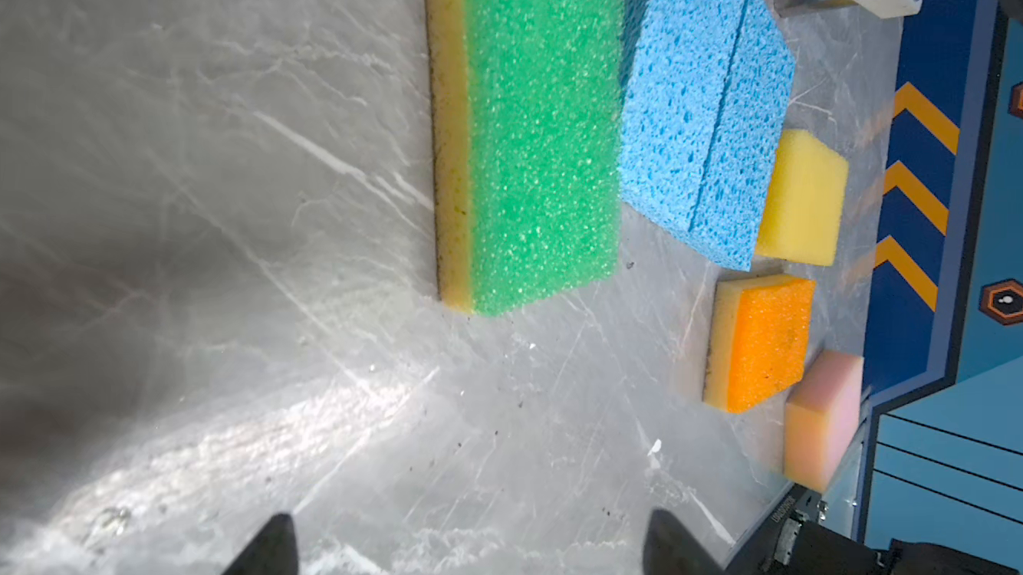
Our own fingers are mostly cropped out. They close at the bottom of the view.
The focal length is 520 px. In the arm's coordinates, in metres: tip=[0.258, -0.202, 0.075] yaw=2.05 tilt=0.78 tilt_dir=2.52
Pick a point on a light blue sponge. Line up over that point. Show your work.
Light blue sponge: at (708, 60)
Going straight down, the gripper lands at: (312, 421)
Gap right in the picture ≈ 0.188 m
Gap up in the picture ≈ 0.110 m
Picture right, in the arm's axes = (cos(yaw), sin(yaw)) = (cos(2.05), sin(2.05)) = (-0.461, 0.887)
Picture up, in the arm's axes = (-sin(yaw), cos(yaw)) = (-0.887, -0.461)
Move = gap right * picture right + gap up * picture up = 0.188 * (-0.461, 0.887) + 0.110 * (-0.887, -0.461) = (-0.184, 0.116) m
Goal = tip + move = (0.258, -0.202) + (-0.184, 0.116) = (0.074, -0.086) m
Distance to move = sqrt((-0.184)^2 + 0.116^2) = 0.218 m
Already lined up (within 0.02 m)? 0.218 >= 0.02, so no
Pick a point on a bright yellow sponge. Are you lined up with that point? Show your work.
Bright yellow sponge: at (810, 172)
Going straight down, the gripper lands at: (312, 421)
Gap right in the picture ≈ 0.310 m
Gap up in the picture ≈ 0.061 m
Picture right, in the arm's axes = (cos(yaw), sin(yaw)) = (cos(2.05), sin(2.05)) = (-0.461, 0.887)
Picture up, in the arm's axes = (-sin(yaw), cos(yaw)) = (-0.887, -0.461)
Move = gap right * picture right + gap up * picture up = 0.310 * (-0.461, 0.887) + 0.061 * (-0.887, -0.461) = (-0.197, 0.247) m
Goal = tip + move = (0.258, -0.202) + (-0.197, 0.247) = (0.061, 0.045) m
Distance to move = sqrt((-0.197)^2 + 0.247^2) = 0.316 m
Lined up (within 0.02 m)? 0.316 >= 0.02, so no
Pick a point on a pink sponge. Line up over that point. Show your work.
Pink sponge: at (821, 424)
Going straight down, the gripper lands at: (312, 421)
Gap right in the picture ≈ 0.410 m
Gap up in the picture ≈ -0.126 m
Picture right, in the arm's axes = (cos(yaw), sin(yaw)) = (cos(2.05), sin(2.05)) = (-0.461, 0.887)
Picture up, in the arm's axes = (-sin(yaw), cos(yaw)) = (-0.887, -0.461)
Move = gap right * picture right + gap up * picture up = 0.410 * (-0.461, 0.887) + (-0.126) * (-0.887, -0.461) = (-0.077, 0.422) m
Goal = tip + move = (0.258, -0.202) + (-0.077, 0.422) = (0.181, 0.220) m
Distance to move = sqrt((-0.077)^2 + 0.422^2) = 0.429 m
Already lined up (within 0.02 m)? 0.429 >= 0.02, so no
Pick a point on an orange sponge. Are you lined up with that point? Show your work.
Orange sponge: at (760, 312)
Going straight down, the gripper lands at: (312, 421)
Gap right in the picture ≈ 0.265 m
Gap up in the picture ≈ -0.015 m (measured in the arm's xy plane; from this camera angle, the point appears above the landing spot)
Picture right, in the arm's axes = (cos(yaw), sin(yaw)) = (cos(2.05), sin(2.05)) = (-0.461, 0.887)
Picture up, in the arm's axes = (-sin(yaw), cos(yaw)) = (-0.887, -0.461)
Move = gap right * picture right + gap up * picture up = 0.265 * (-0.461, 0.887) + (-0.015) * (-0.887, -0.461) = (-0.109, 0.242) m
Goal = tip + move = (0.258, -0.202) + (-0.109, 0.242) = (0.149, 0.040) m
Distance to move = sqrt((-0.109)^2 + 0.242^2) = 0.265 m
Lined up (within 0.02 m)? 0.265 >= 0.02, so no
